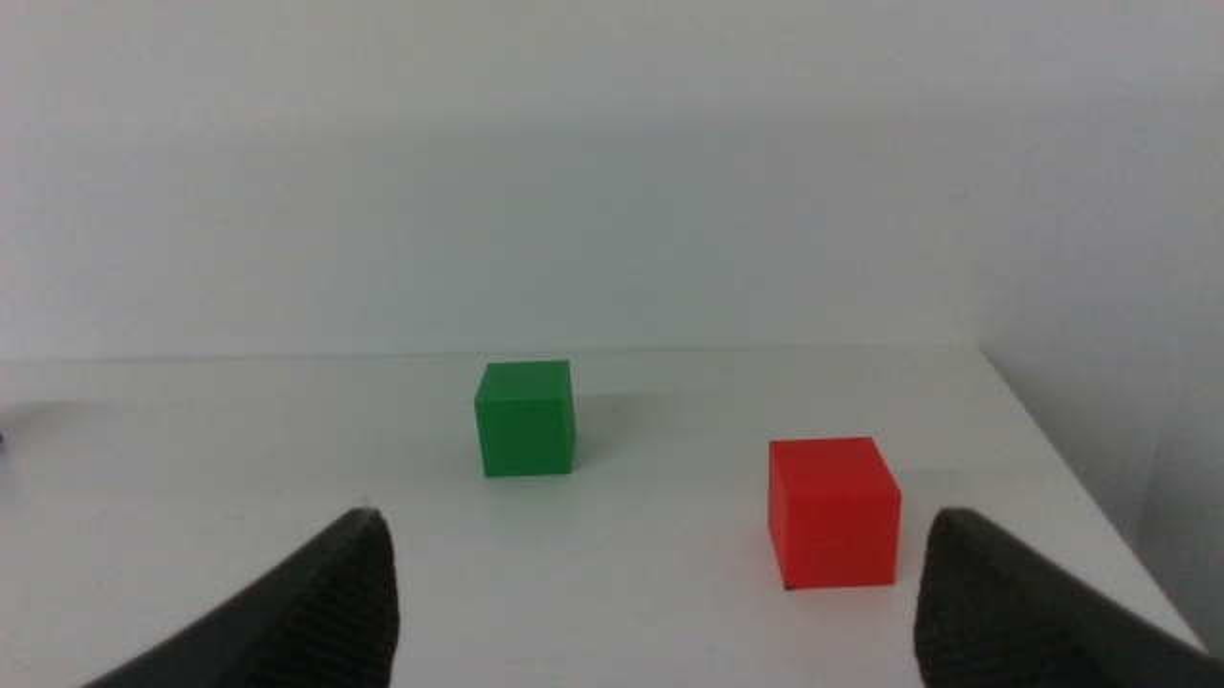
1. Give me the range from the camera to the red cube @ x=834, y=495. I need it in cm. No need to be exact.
The red cube @ x=834, y=495 lies at roughly 37 centimeters from the camera.
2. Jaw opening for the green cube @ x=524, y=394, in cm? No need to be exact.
The span of the green cube @ x=524, y=394 from edge to edge is 5 centimeters.
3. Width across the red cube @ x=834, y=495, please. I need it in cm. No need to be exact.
Edge to edge, the red cube @ x=834, y=495 spans 6 centimeters.
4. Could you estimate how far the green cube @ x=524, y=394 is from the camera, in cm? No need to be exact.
Along the camera's viewing axis, the green cube @ x=524, y=394 is 48 centimeters out.
